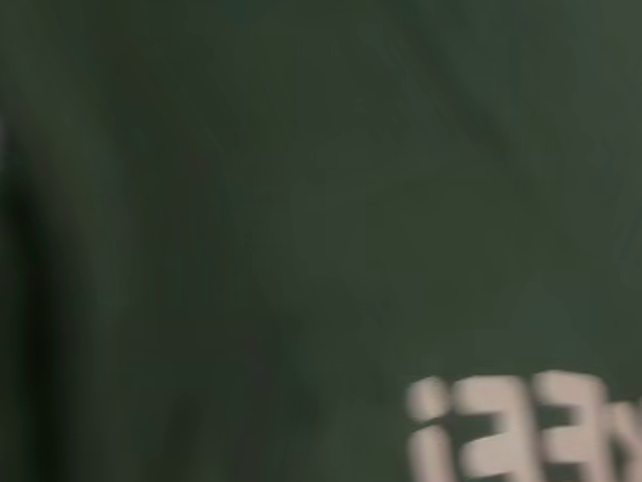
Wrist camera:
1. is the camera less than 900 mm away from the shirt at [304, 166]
Yes
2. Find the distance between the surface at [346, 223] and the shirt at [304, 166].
25 mm
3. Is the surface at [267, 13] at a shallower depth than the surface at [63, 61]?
No
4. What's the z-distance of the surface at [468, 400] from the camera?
394 mm
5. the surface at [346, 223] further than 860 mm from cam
No
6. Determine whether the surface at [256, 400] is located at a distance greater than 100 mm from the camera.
Yes
